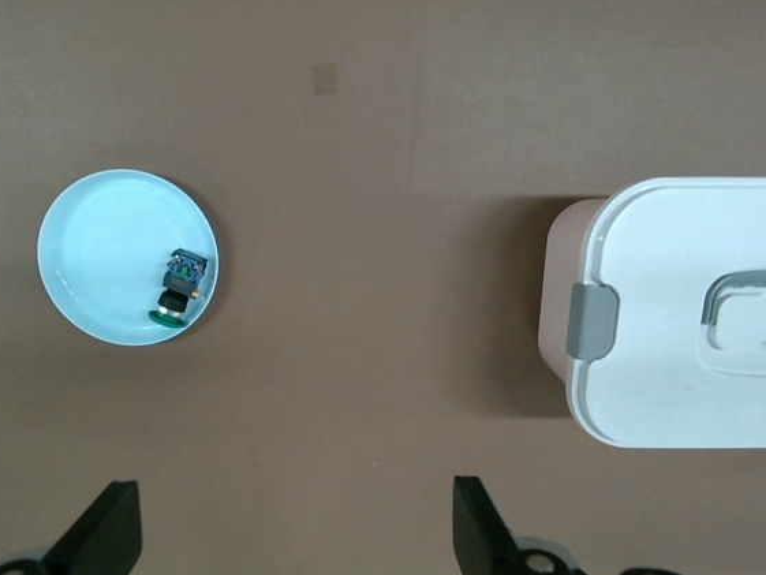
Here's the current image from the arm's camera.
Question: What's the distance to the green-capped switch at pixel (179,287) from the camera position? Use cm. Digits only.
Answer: 54.1

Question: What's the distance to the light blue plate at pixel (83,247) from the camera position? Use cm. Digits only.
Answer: 55.6

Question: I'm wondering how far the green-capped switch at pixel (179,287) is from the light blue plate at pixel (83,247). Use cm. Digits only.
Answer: 11.5

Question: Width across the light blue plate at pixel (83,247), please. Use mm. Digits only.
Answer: 186

